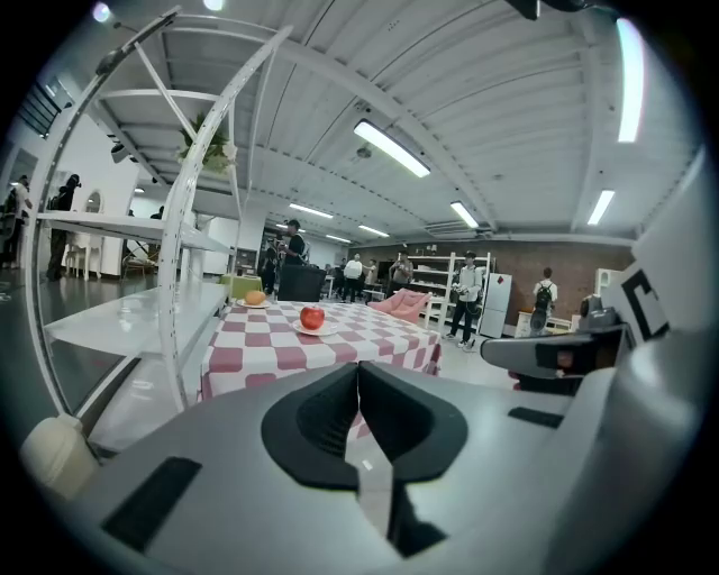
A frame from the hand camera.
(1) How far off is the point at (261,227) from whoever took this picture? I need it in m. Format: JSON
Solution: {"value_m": 4.12}
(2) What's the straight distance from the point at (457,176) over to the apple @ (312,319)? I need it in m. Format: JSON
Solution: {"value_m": 3.03}
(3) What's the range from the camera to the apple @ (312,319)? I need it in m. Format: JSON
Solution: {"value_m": 0.51}
